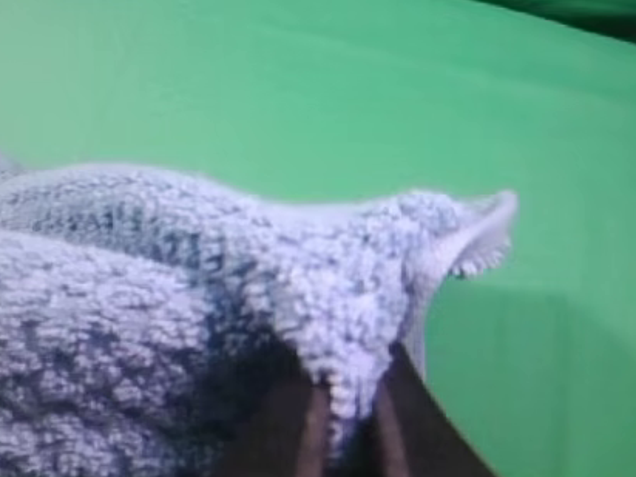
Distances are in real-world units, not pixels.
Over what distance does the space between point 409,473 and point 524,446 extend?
1.140 feet

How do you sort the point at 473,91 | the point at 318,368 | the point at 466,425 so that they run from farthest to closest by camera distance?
the point at 473,91, the point at 466,425, the point at 318,368

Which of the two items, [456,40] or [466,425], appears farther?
[456,40]

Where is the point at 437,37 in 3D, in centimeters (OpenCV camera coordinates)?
(7.5, -12.6, 46.9)

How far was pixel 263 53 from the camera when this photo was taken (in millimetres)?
464

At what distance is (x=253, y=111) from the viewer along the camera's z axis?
45.3 cm

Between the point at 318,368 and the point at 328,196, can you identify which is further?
the point at 328,196

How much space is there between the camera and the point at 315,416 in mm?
93

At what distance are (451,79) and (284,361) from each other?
37.9 centimetres

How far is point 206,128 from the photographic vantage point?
1.476ft

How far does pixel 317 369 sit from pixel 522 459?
33.2 cm

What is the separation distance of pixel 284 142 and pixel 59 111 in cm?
13.4

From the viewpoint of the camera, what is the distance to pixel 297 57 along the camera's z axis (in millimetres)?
464

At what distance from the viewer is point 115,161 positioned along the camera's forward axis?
1.453ft

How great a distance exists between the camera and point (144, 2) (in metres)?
0.47

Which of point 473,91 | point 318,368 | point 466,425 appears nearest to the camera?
point 318,368

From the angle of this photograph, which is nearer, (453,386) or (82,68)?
(453,386)

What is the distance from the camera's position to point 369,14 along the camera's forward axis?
472 mm

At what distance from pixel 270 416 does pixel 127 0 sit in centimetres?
43.1

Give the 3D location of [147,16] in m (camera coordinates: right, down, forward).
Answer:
(-0.106, -0.139, 0.470)

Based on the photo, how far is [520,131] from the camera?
452 mm

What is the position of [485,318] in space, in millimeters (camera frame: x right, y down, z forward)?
(92, 44, 422)

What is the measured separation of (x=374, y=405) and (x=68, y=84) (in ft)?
1.34
